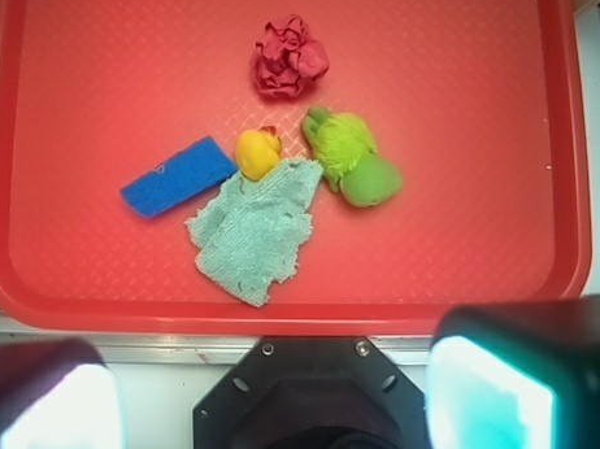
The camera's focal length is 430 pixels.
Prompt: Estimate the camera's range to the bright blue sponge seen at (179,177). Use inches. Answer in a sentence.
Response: From where the picture was taken, the bright blue sponge seen at (179,177) is about 10.5 in away.

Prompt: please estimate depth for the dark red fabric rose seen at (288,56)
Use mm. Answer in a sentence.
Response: Looking through the camera, the dark red fabric rose seen at (288,56) is about 261 mm away.

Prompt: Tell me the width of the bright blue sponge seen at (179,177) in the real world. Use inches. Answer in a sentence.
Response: The physical width of the bright blue sponge seen at (179,177) comes out to 1.1 in.

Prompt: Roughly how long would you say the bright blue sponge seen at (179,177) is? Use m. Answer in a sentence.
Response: The real-world length of the bright blue sponge seen at (179,177) comes to approximately 0.069 m.

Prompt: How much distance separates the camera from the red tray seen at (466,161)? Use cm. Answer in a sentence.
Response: The range from the camera to the red tray seen at (466,161) is 29.3 cm.

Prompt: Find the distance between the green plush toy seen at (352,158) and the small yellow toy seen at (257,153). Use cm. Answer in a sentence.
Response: The distance from the green plush toy seen at (352,158) to the small yellow toy seen at (257,153) is 5.7 cm.

